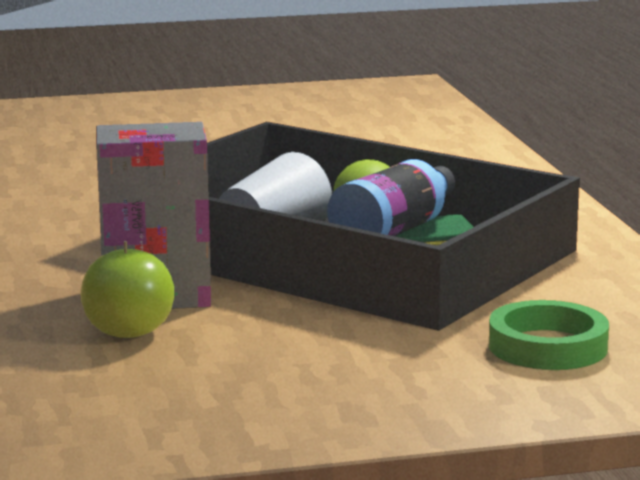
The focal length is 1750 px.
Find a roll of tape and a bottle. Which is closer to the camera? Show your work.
Roll of tape: at (548, 348), depth ≈ 143.1 cm
Bottle: at (392, 198), depth ≈ 159.8 cm
Comparison: 143.1 < 159.8
Answer: roll of tape
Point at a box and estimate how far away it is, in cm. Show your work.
Position in the image: (158, 200)
Endpoints: (100, 218), (208, 214)
Size in pixels = √((208 - 100)² + (218 - 214)²) = 108 px
True size ≈ 9.5 cm
Distance from the camera = focal length · true size / size in pixels = 1750 · 9.5 / 108 = 153.9 cm
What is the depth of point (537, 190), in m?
1.720
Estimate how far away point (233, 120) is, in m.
2.200
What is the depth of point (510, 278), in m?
1.614
